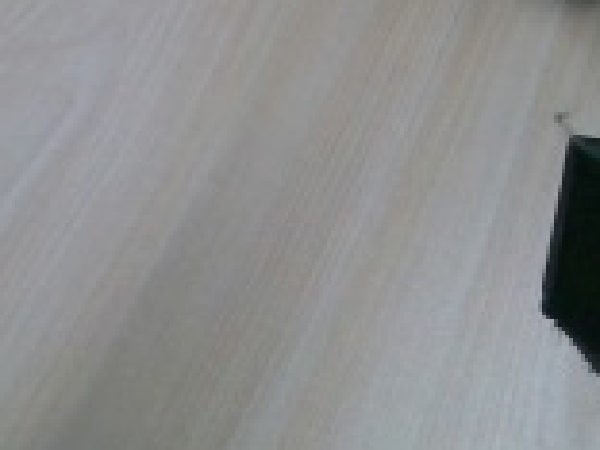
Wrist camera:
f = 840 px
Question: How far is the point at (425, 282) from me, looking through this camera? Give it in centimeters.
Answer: 23.9 centimeters

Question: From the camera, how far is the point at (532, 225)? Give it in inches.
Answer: 10.0 inches

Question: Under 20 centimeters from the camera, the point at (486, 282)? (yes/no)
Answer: no

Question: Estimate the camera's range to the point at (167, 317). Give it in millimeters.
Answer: 218 millimeters

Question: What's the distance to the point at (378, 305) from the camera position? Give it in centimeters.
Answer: 23.3 centimeters

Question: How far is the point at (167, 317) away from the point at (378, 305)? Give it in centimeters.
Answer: 5.7 centimeters

